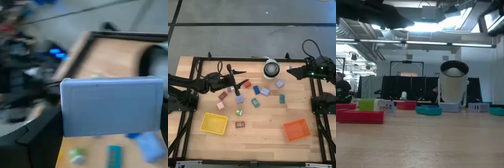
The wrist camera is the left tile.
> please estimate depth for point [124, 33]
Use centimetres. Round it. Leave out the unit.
60
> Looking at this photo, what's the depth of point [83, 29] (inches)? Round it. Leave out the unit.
124
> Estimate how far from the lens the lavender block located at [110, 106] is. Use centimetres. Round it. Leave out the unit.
10
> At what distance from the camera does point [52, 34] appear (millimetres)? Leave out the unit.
4564
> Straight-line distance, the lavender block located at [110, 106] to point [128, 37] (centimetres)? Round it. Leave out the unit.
54
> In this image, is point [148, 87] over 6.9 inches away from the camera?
no
